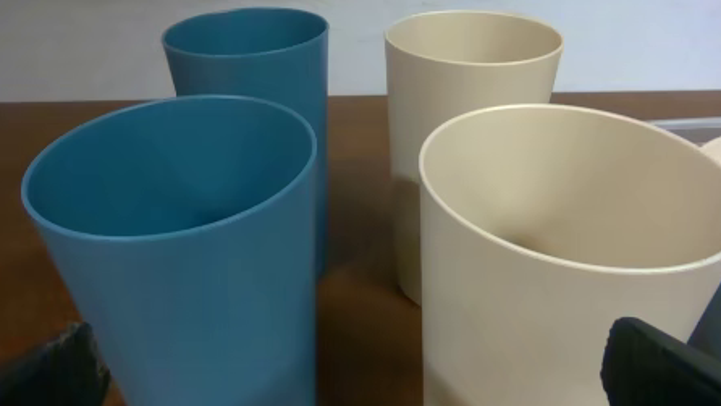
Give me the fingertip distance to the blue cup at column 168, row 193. The blue cup at column 168, row 193 is 5.4 inches away.
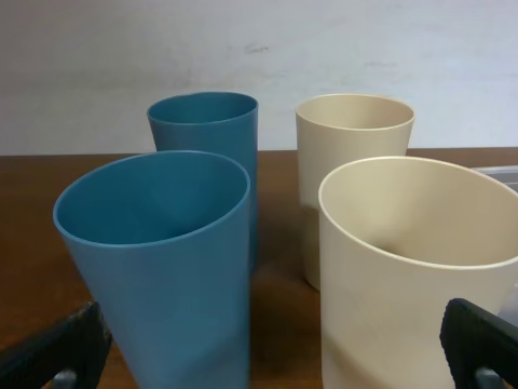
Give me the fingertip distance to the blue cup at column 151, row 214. The blue cup at column 151, row 214 is 5.4 inches away.
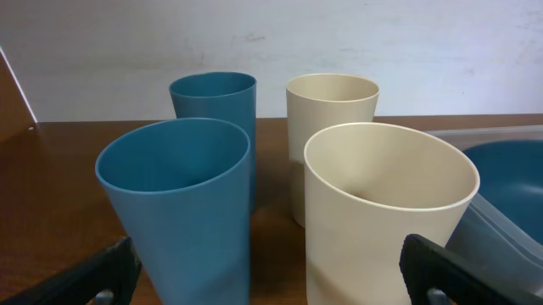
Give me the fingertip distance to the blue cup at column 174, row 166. The blue cup at column 174, row 166 is 5.4 inches away.
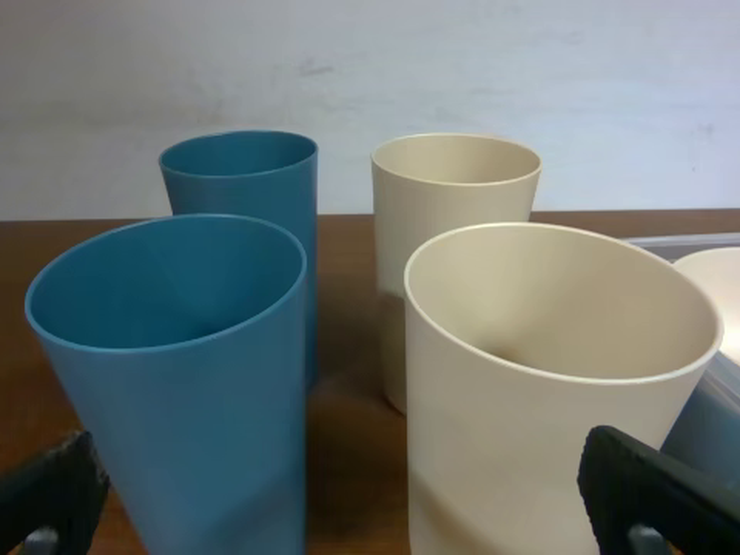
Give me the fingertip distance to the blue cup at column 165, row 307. The blue cup at column 165, row 307 is 5.4 inches away.
